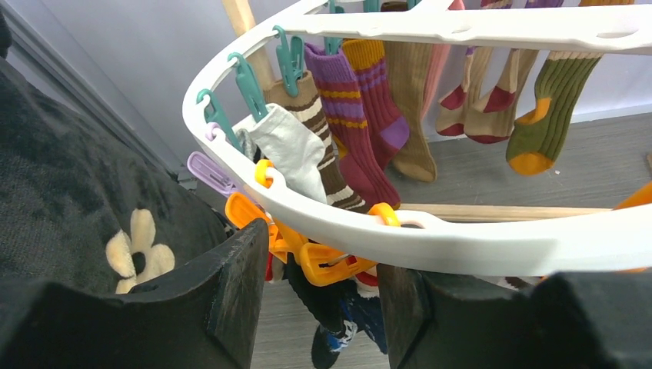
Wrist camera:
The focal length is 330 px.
Query: whats the distance to the orange clip located at (322,273) from the gripper fingers
a. 44 millimetres b. 22 millimetres
Result: b
